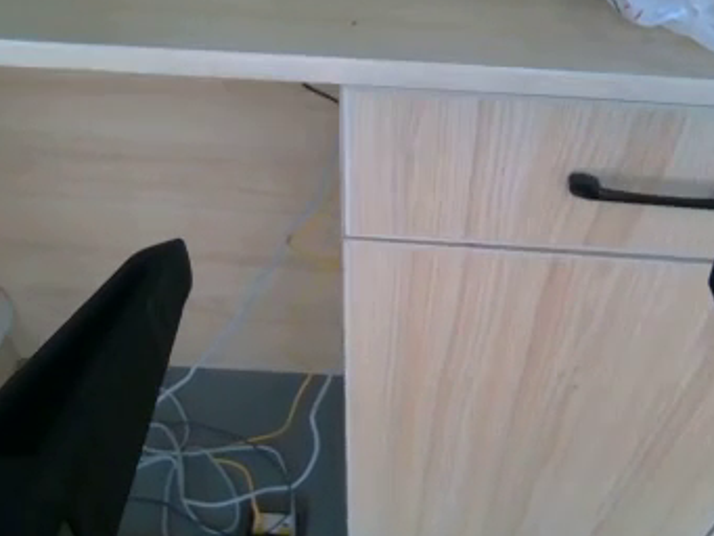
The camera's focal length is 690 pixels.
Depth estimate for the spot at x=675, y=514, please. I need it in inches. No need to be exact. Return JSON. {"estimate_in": 31}
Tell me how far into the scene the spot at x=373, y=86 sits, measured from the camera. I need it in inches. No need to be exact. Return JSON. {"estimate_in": 18}
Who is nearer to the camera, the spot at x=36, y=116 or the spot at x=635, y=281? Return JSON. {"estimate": "spot at x=635, y=281"}
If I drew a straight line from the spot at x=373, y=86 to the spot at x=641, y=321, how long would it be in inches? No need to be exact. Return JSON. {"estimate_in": 12}
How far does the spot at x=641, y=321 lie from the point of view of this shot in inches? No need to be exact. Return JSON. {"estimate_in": 23}
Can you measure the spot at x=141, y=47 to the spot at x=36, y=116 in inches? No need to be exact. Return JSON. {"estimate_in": 28}
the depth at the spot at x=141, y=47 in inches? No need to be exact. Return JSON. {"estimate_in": 18}
